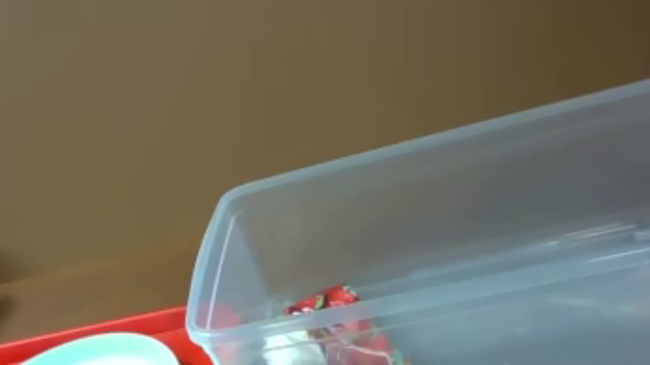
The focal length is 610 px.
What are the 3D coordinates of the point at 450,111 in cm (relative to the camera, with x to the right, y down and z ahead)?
(11.1, -6.3, 58.9)

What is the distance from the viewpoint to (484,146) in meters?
0.421

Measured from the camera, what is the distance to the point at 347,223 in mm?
438

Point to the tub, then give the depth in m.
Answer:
(514, 223), 0.447 m

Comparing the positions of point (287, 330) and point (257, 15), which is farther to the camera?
point (257, 15)

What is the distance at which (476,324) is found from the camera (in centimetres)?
26.6

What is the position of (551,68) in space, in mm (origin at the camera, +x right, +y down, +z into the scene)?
(194, -98, 579)

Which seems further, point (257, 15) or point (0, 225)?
point (0, 225)

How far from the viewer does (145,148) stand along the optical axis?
0.591 meters

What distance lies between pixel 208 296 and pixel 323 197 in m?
0.136

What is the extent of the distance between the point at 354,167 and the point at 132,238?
31.4cm

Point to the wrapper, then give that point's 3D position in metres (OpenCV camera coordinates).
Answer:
[354, 354], at (0.013, 0.080, 0.281)

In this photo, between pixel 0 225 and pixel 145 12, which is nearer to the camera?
pixel 145 12

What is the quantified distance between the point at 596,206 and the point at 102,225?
0.455 meters

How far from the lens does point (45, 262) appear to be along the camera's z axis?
25.05 inches

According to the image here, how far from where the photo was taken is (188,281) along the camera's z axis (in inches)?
21.39

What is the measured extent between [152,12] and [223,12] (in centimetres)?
6.4

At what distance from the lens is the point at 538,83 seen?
58.3 centimetres

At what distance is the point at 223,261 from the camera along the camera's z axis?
353mm
